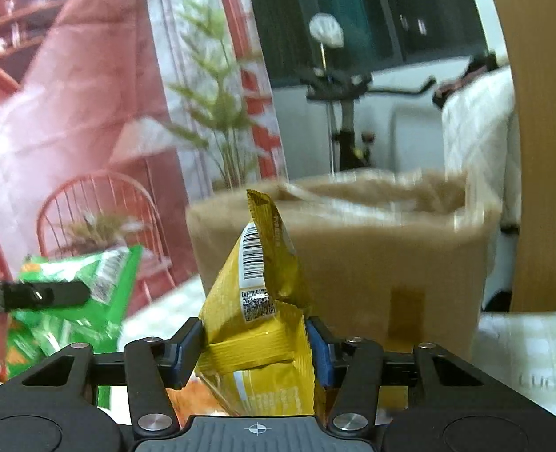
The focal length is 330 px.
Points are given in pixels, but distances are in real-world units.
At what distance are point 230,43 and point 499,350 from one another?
1.265 metres

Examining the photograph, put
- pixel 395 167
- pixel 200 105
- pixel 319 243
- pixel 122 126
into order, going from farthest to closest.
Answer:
pixel 395 167, pixel 200 105, pixel 122 126, pixel 319 243

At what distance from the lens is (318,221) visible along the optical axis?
0.898ft

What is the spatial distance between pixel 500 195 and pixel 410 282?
2.074ft

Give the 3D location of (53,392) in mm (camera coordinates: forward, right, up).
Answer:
(54, -50, -36)

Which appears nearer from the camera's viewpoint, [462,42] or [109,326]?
[109,326]

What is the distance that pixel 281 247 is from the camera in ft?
0.442

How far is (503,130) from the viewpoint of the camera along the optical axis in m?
0.622

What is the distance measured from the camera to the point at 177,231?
1120mm

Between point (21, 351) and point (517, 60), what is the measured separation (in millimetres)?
770

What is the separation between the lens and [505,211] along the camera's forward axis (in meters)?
0.703

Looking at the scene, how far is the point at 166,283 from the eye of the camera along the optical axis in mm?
1109

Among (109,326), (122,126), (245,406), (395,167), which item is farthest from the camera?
(395,167)

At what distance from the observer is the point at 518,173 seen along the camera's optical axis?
25.14 inches

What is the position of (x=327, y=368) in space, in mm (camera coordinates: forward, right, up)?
(89, 15, -41)

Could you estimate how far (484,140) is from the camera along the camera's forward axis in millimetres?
656

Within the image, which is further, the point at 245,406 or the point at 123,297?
the point at 123,297

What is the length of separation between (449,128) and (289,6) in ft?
5.406

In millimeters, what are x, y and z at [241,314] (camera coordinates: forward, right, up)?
(121, -14, -33)

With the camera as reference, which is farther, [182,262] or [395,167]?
[395,167]

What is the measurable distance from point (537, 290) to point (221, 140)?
107.6 cm

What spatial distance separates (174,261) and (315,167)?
3.420ft

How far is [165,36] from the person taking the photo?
1.009m
